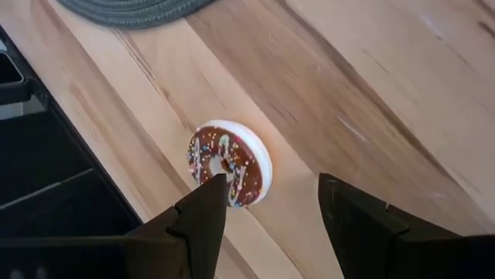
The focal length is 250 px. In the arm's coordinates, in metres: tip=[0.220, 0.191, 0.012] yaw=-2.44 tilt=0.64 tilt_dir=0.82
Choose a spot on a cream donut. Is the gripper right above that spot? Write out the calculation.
Cream donut: pixel (227, 151)
Spot straight below the gripper: (300, 161)
Gap right in the image ≈ -0.027 m
Gap up in the image ≈ 0.006 m
Image right, in the arm's axes = (cos(yaw), sin(yaw)) = (cos(-2.44), sin(-2.44)) = (-0.764, -0.645)
Image up, in the arm's axes = (-sin(yaw), cos(yaw)) = (0.645, -0.764)
Move = gap right × image right + gap up × image up = -0.027 × (-0.764, -0.645) + 0.006 × (0.645, -0.764) = (0.024, 0.013) m
Goal = tip + move = (0.220, 0.191) + (0.024, 0.013) = (0.244, 0.204) m
Distance to move = √(0.024² + 0.013²) = 0.027 m
Lined up (within 0.02 m)? 0.027 ≥ 0.02, so no
